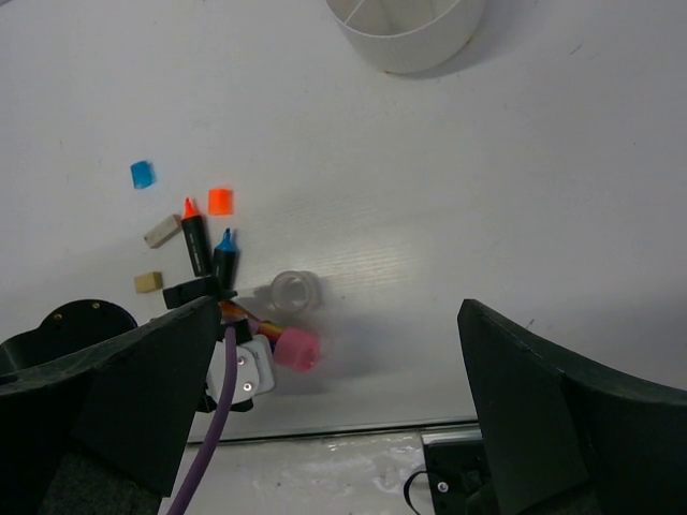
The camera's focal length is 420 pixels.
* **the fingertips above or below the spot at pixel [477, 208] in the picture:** below
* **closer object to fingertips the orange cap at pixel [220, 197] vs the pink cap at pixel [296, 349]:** pink cap
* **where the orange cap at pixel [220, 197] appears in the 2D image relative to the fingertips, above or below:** above
